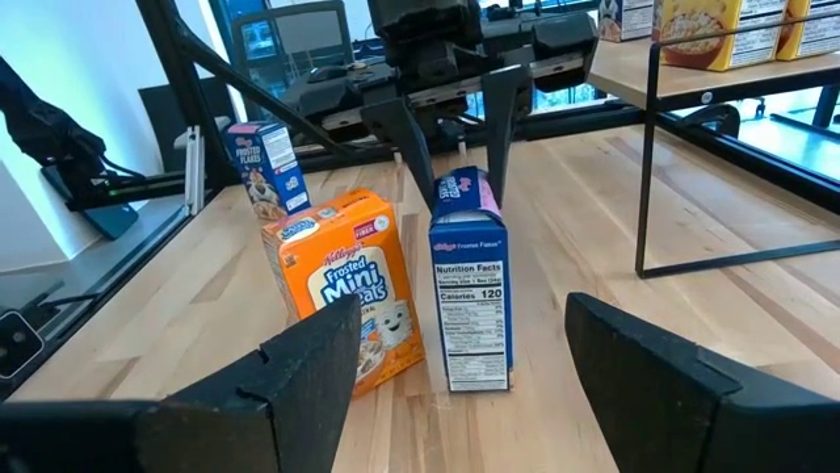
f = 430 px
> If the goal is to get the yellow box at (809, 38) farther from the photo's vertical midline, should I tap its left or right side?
left
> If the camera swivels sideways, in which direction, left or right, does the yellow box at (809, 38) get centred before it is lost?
right
